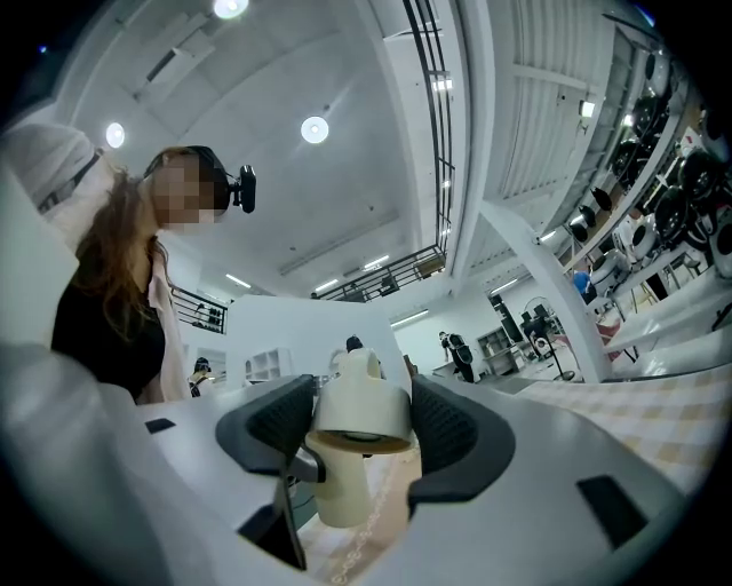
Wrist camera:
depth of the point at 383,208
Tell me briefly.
In camera coordinates, the point at 383,208 has a depth of 18.6 ft.

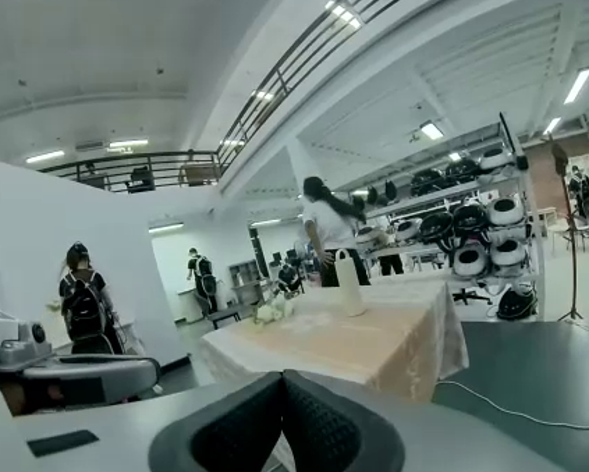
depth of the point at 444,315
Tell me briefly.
In camera coordinates, the point at 444,315 has a depth of 2.1 ft.

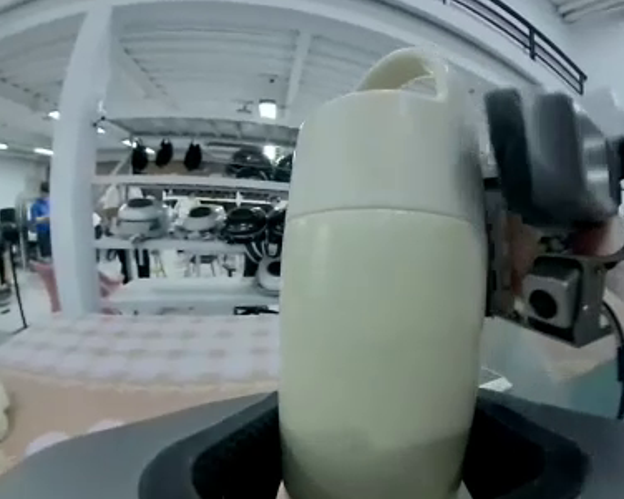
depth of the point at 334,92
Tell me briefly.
In camera coordinates, the point at 334,92 has a depth of 9.7 ft.

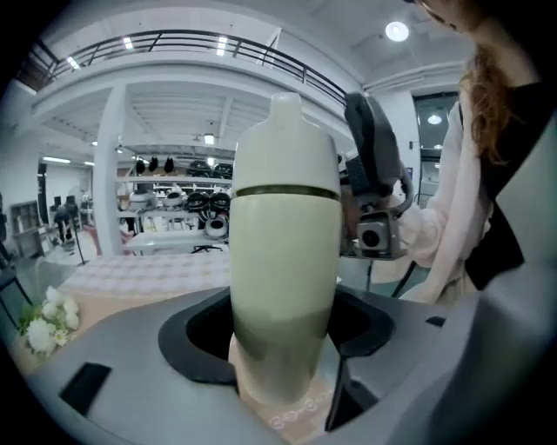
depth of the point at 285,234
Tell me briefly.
In camera coordinates, the point at 285,234 has a depth of 0.3 ft.

